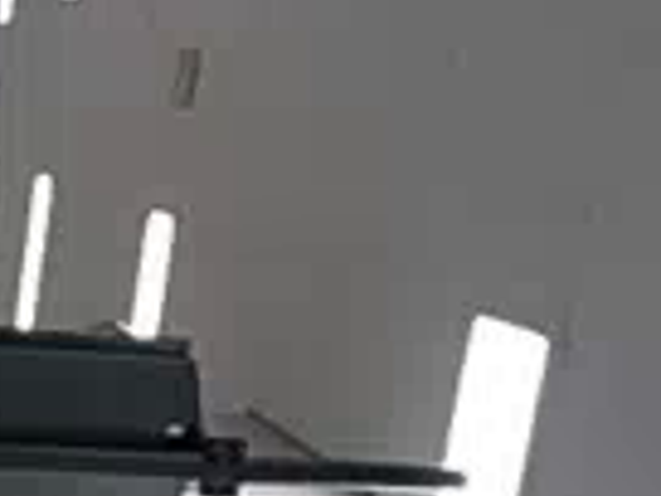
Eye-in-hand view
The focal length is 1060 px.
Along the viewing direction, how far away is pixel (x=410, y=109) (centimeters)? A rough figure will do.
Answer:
298
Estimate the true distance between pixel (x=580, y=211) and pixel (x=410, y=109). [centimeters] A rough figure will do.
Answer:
74
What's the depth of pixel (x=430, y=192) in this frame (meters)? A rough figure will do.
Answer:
2.85
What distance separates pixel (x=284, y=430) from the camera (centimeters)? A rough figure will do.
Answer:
336
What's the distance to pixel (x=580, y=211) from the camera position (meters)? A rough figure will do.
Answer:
2.37
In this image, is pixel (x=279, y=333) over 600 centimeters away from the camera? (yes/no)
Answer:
no
